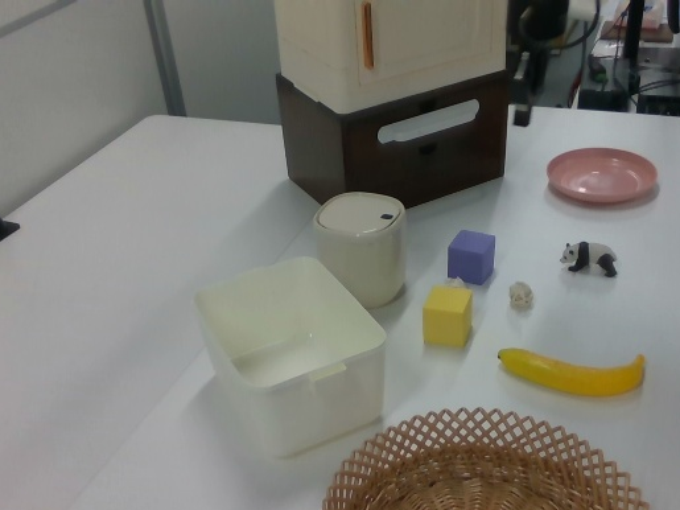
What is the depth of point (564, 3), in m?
0.98
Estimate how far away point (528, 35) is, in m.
0.99
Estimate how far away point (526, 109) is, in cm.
107.9
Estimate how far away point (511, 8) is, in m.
0.99
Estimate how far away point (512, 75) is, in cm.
101.2
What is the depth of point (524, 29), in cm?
99.2
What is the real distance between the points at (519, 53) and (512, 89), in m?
0.04
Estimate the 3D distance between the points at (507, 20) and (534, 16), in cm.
4.2
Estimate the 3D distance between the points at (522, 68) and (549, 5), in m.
0.08
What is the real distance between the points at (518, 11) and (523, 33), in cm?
2.7
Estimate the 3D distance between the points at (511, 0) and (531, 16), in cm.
3.4
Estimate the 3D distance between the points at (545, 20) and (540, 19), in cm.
0.7
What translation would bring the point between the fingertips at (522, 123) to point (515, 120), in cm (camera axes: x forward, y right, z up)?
-0.5, -1.0, 0.2
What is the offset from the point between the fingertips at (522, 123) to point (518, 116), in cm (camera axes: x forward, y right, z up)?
-1.8, -0.9, 0.5
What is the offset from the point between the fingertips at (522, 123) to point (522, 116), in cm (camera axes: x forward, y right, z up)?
-2.0, -0.4, 0.4
